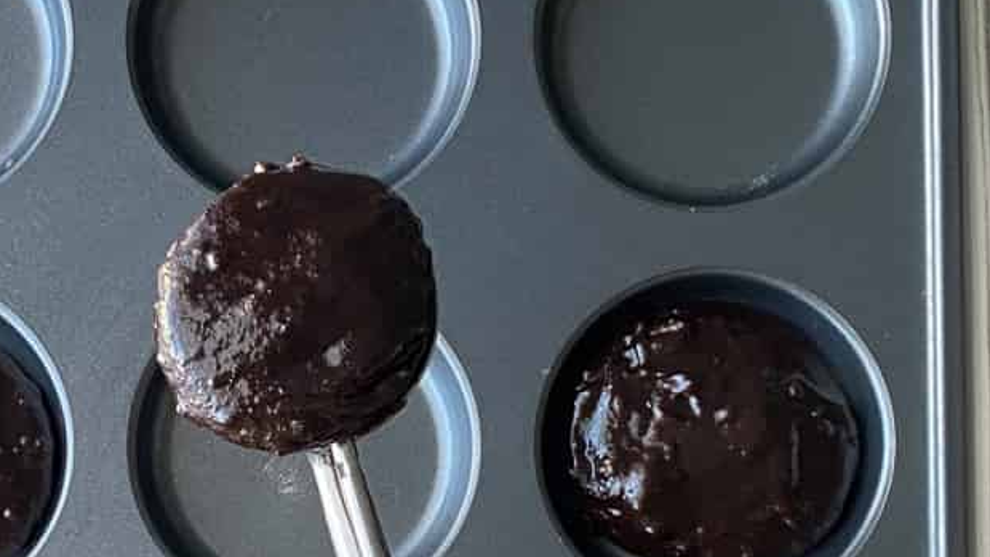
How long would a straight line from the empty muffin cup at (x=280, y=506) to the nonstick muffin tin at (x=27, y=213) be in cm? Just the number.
8.3

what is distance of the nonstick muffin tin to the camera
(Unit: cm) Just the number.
56.9

